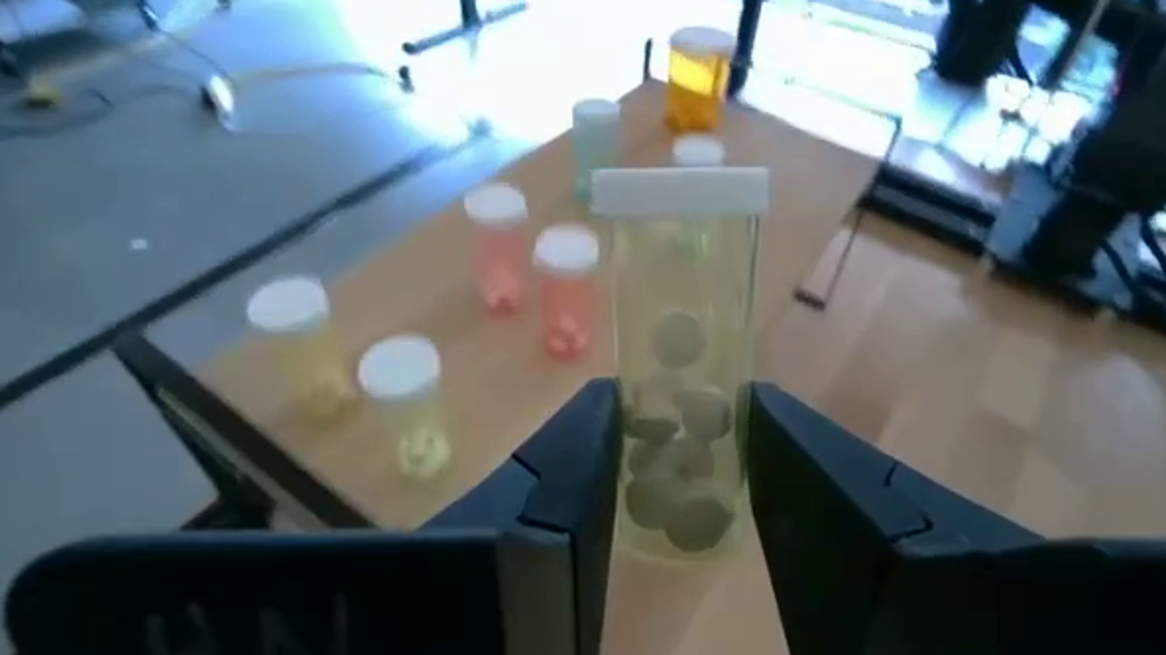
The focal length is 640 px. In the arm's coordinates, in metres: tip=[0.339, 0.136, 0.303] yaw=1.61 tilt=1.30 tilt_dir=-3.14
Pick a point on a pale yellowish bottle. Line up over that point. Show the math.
Pale yellowish bottle: at (675, 325)
Where the gripper would land: (683, 421)
Offset right in the image ≈ -0.004 m
Offset up in the image ≈ 0.002 m
Image right, in the arm's axes = (cos(yaw), sin(yaw)) = (cos(1.61), sin(1.61)) = (-0.039, 0.999)
Image up, in the arm's axes = (-sin(yaw), cos(yaw)) = (-0.999, -0.039)
Move = offset right × image right + offset up × image up = -0.004 × (-0.039, 0.999) + 0.002 × (-0.999, -0.039) = (-0.002, -0.004) m
Goal = tip + move = (0.339, 0.136) + (-0.002, -0.004) = (0.337, 0.132) m
Length of the move = √((-0.002)² + (-0.004)²) = 0.004 m
Lined up to begin with (within 0.02 m)? 0.004 < 0.02, so yes
